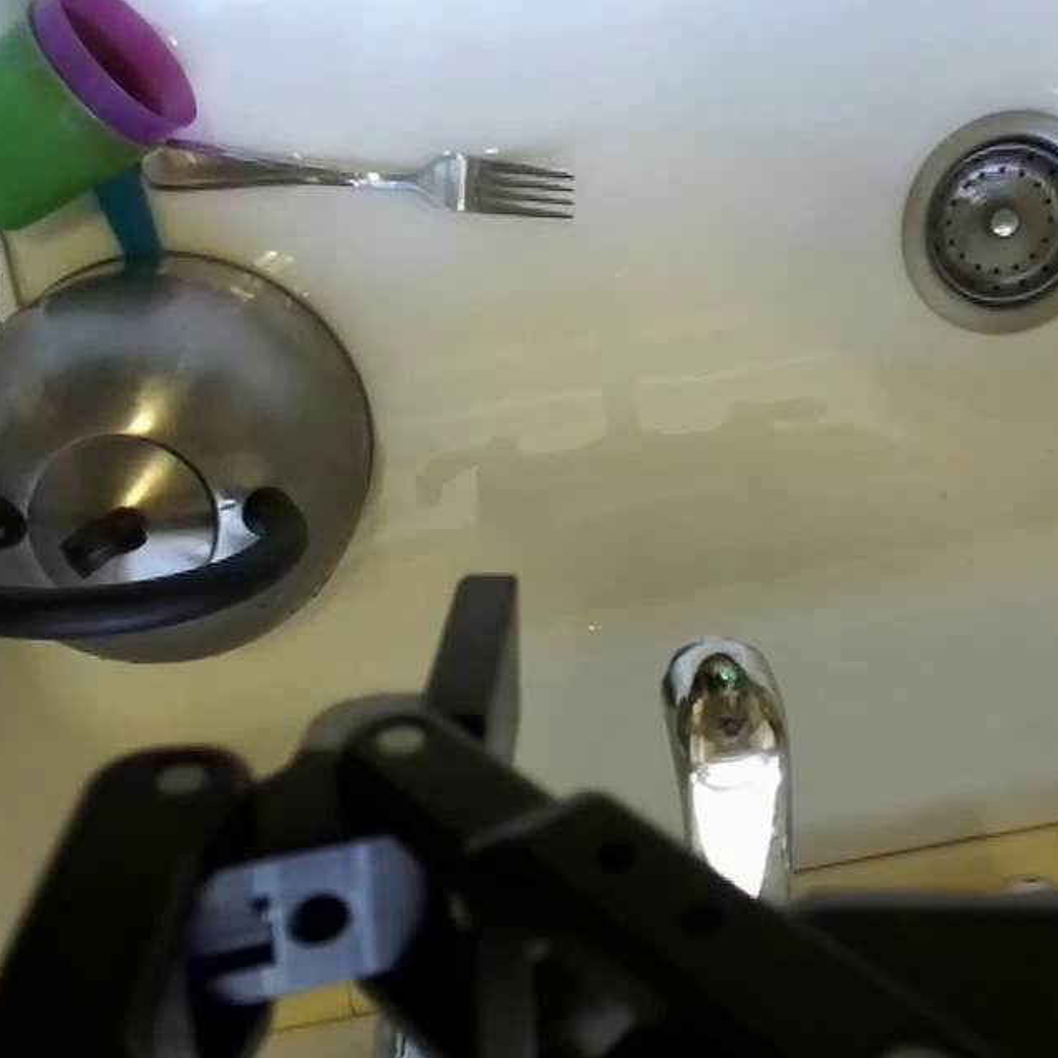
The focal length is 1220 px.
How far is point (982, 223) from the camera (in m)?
0.627
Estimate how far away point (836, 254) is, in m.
0.628
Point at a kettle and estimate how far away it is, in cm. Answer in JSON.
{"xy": [141, 491], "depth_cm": 50.5}
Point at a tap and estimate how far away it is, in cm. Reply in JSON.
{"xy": [723, 707], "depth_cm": 29.3}
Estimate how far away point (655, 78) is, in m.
0.591
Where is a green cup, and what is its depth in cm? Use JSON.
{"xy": [75, 97], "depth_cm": 51.0}
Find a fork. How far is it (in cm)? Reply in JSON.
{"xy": [473, 184], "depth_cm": 59.7}
